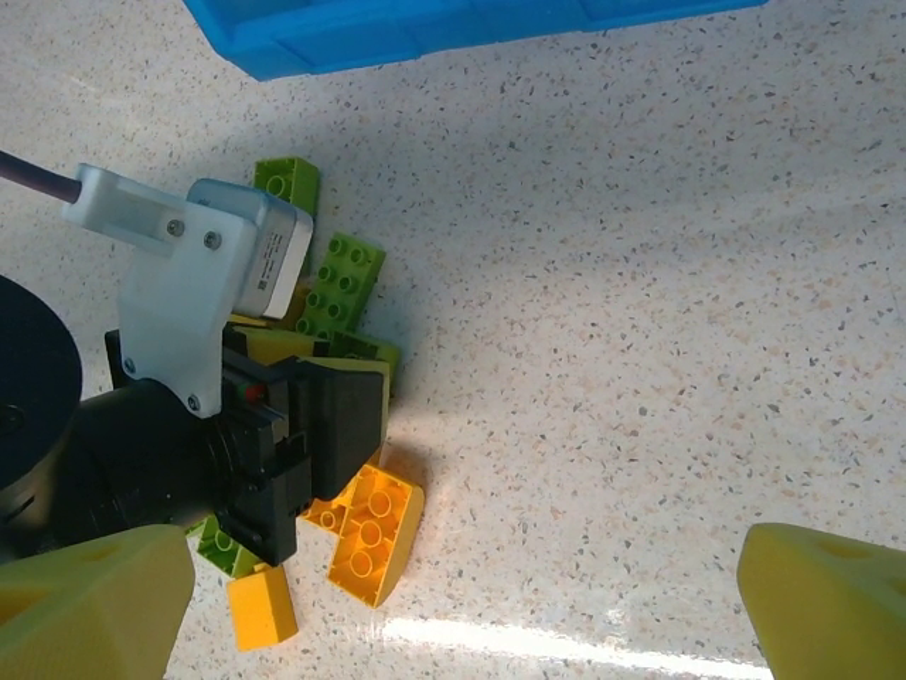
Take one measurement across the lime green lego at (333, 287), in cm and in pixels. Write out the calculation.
True span: about 3.1 cm
Edges: (316, 280), (366, 301)
Apparent span = sqrt((366 - 316)^2 + (301 - 280)^2) = 54 px
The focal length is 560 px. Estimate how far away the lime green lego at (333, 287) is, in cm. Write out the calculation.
Depth = focal length * true span / apparent span = 560 * 3.1 / 54 = 32.1 cm
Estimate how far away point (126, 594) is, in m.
0.08
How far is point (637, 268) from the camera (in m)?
0.25
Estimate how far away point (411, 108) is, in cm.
30.5
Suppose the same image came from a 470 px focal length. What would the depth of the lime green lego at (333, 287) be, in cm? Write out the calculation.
Depth = focal length * true span / apparent span = 470 * 3.1 / 54 = 27.0 cm
